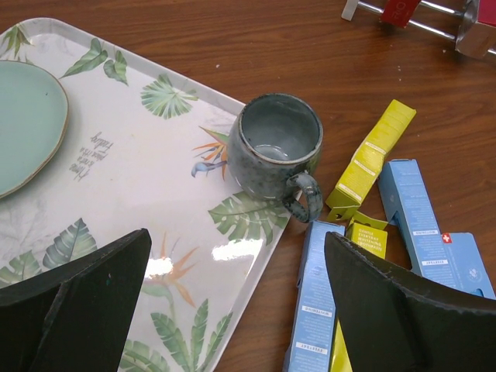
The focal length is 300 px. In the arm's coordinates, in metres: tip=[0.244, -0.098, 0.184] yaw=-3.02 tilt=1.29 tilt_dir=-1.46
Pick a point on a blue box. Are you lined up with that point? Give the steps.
Blue box: pixel (311, 348)
Where the gripper would land if it went straight down: (235, 287)
Error right in the picture ≈ 0.065 m
Error up in the picture ≈ -0.054 m
Picture right, in the arm's axes = (cos(yaw), sin(yaw)) = (cos(-3.02), sin(-3.02)) = (-0.993, -0.121)
Picture up, in the arm's axes = (-sin(yaw), cos(yaw)) = (0.121, -0.993)
Move = error right × picture right + error up × picture up = 0.065 × (-0.993, -0.121) + (-0.054) × (0.121, -0.993) = (-0.071, 0.046) m
Target = tip + move = (0.244, -0.098) + (-0.071, 0.046) = (0.173, -0.052) m
Length of the move = √((-0.071)² + 0.046²) = 0.085 m
Lined up (within 0.02 m)? 0.085 ≥ 0.02, so no
